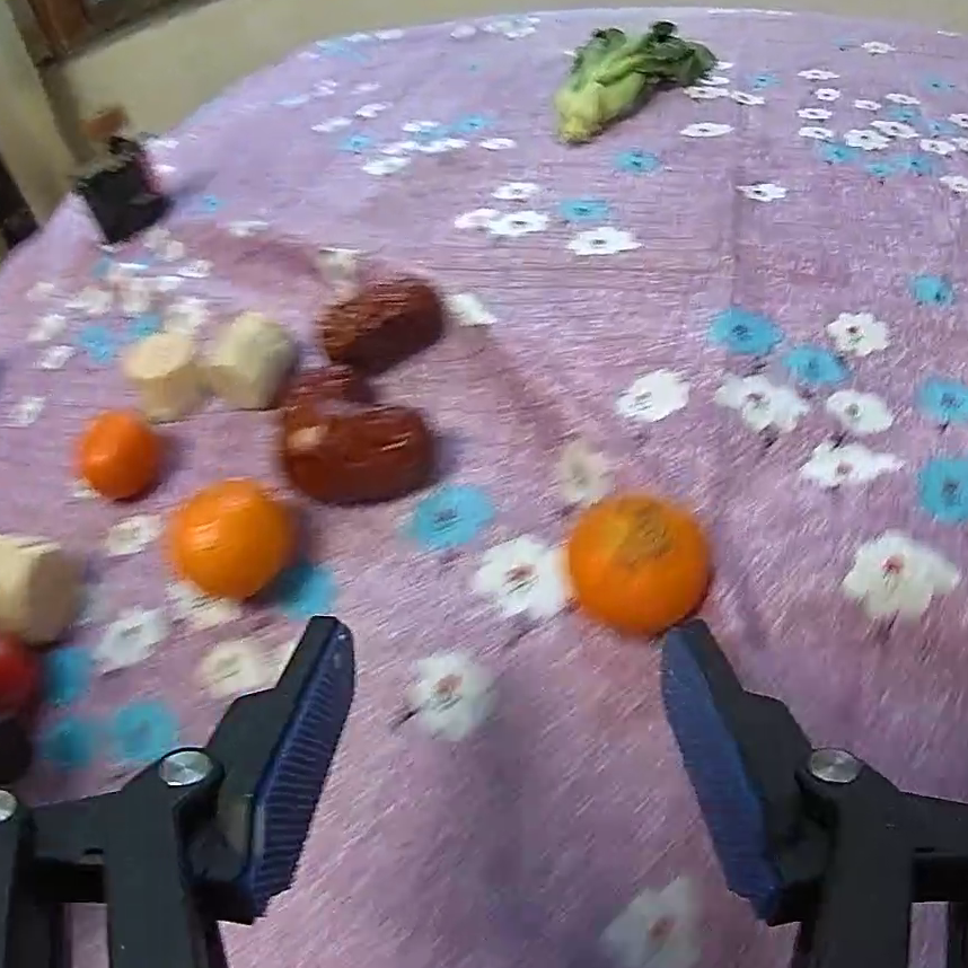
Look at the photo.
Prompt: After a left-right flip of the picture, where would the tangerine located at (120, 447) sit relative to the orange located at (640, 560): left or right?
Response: Right.

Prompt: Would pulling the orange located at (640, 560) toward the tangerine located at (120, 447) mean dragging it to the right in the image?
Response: No.

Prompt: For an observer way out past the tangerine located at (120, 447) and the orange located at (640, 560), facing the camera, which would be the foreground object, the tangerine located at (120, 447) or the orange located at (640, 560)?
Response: The tangerine.

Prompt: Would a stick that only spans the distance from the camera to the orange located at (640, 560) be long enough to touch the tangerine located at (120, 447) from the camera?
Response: No.

